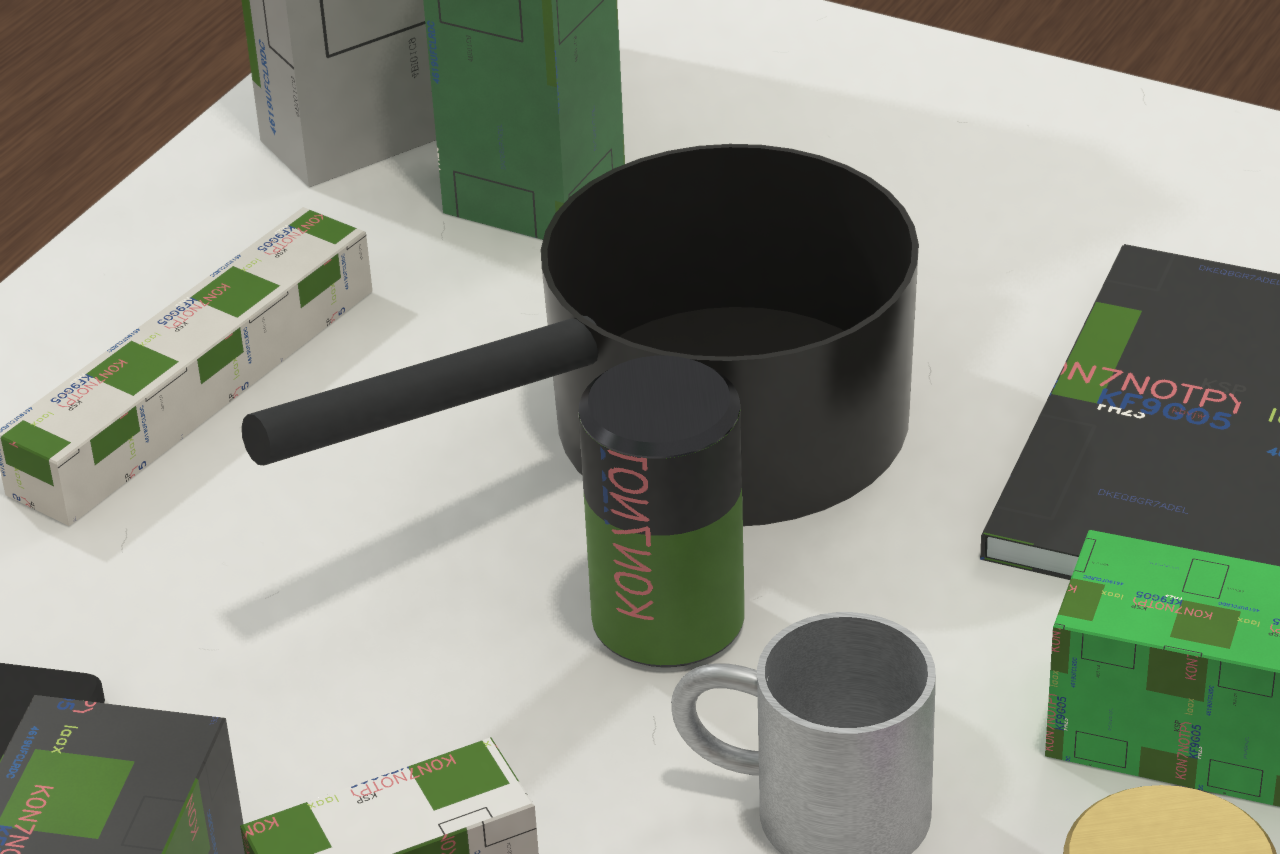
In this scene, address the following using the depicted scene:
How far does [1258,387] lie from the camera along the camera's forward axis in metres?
1.413

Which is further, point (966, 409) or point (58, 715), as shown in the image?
point (966, 409)

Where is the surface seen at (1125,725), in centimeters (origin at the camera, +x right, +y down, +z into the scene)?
(19.4, 11.9, 122.5)

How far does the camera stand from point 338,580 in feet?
4.442

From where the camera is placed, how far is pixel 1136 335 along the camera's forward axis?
144.8 centimetres

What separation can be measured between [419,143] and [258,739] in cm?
45.0

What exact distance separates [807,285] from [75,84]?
1.538 m

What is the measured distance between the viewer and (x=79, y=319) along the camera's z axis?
1516 millimetres

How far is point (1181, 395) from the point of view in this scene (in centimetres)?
141.1

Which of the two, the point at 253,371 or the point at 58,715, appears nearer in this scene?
the point at 58,715

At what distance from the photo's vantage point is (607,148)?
61.50 inches

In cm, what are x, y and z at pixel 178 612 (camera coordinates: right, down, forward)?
(-20.2, 8.1, 134.1)

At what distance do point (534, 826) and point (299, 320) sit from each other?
523mm

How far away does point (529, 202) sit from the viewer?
1.544 metres

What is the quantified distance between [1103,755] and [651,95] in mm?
554

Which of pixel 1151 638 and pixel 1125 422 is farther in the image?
pixel 1125 422

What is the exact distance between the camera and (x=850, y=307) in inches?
57.75
